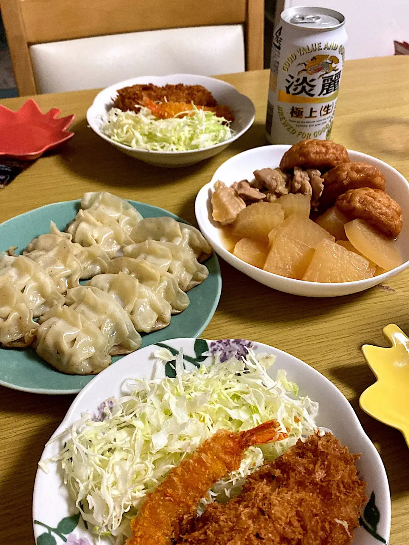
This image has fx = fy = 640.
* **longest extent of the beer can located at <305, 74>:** 138 millimetres.
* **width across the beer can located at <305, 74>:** 70 millimetres.
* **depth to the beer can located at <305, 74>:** 626 millimetres.
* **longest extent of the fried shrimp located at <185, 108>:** 101 millimetres.
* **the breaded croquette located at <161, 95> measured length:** 112 millimetres.
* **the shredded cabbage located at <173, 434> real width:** 114 millimetres.
